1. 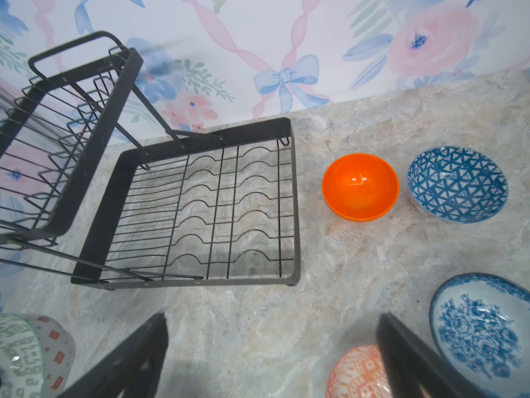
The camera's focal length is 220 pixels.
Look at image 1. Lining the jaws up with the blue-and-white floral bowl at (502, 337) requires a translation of 0.27 m right and 0.17 m down.
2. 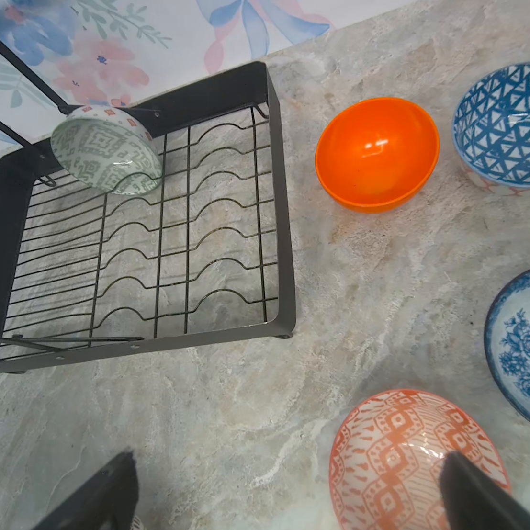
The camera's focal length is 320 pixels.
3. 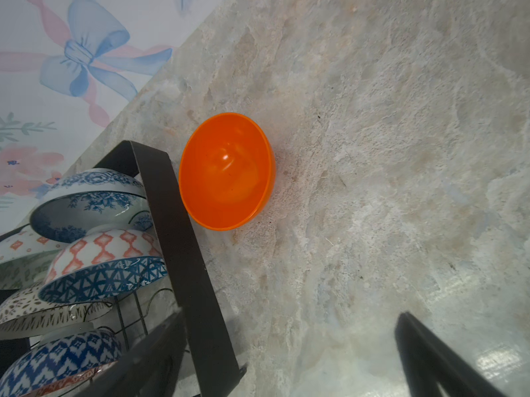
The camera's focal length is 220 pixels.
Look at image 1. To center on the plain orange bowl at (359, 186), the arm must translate right.
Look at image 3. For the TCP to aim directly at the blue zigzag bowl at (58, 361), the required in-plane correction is 0.25 m left and 0.17 m down.
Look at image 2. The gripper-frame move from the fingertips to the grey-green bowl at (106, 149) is 0.22 m left, 0.05 m up and 0.37 m forward.
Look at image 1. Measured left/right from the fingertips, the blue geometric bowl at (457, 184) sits 0.29 m right.
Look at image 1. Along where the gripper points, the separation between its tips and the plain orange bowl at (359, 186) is 0.28 m.
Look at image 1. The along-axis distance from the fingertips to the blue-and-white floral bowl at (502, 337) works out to 0.10 m.
